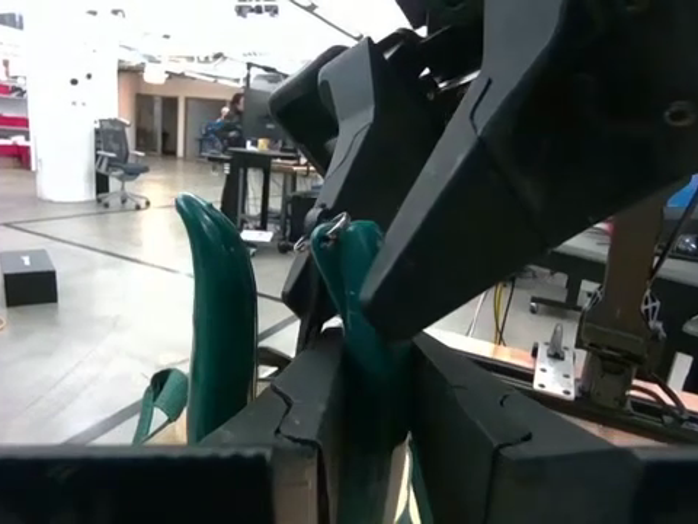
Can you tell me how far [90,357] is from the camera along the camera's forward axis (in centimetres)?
219.0

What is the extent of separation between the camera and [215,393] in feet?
0.302

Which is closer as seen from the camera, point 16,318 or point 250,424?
point 250,424

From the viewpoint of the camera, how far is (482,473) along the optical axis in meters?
0.064

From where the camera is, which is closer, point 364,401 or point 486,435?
point 486,435

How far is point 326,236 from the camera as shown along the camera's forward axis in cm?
9.1

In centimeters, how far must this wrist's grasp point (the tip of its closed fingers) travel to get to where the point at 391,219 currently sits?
3.5

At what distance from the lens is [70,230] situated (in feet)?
13.517

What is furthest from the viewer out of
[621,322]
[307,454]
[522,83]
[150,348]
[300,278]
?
[150,348]

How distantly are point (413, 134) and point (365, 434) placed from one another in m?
0.084

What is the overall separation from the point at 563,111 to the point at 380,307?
0.050m

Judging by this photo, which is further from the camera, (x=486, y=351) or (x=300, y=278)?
(x=486, y=351)

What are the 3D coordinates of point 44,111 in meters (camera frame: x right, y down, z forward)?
(-3.110, -1.537, 4.671)

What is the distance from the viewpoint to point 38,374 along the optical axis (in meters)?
1.990

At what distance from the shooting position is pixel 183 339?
2.460 meters

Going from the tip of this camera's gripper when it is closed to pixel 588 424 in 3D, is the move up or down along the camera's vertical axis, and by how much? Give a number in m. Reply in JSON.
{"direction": "down", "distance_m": 0.179}

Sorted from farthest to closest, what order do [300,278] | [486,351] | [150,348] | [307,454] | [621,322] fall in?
[150,348] → [486,351] → [621,322] → [300,278] → [307,454]

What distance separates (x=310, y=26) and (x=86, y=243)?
314.1 centimetres

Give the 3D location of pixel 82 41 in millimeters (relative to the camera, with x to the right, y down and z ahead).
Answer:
(-2754, -2273, 4741)

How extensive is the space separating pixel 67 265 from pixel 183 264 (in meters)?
0.809

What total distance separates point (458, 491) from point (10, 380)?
94.18 inches

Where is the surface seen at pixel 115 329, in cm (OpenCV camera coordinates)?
(-125.6, 36.3, 247.7)

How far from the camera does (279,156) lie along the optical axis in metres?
3.910

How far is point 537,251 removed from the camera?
9.0cm

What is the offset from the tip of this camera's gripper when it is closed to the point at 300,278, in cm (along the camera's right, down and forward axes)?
(-1.7, -1.6, -0.6)

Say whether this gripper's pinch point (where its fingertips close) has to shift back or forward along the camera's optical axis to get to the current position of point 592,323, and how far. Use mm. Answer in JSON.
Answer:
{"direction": "forward", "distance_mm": 458}

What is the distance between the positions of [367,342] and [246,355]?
25mm
